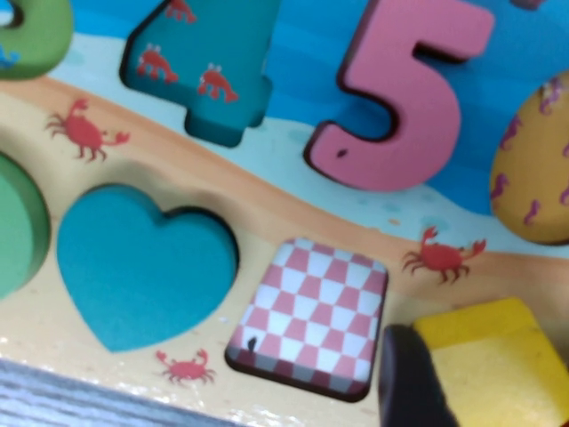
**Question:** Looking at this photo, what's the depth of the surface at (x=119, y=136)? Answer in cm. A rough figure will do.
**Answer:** 11 cm

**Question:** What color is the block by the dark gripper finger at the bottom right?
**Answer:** Yellow

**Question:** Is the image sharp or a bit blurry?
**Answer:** A bit blurry

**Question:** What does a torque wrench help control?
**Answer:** How tightly a bolt is fastened

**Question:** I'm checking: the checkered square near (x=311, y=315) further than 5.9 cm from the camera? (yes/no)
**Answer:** Yes

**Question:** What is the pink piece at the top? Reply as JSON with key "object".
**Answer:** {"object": "number 5"}

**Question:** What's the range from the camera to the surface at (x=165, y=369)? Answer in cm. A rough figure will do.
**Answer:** 12 cm

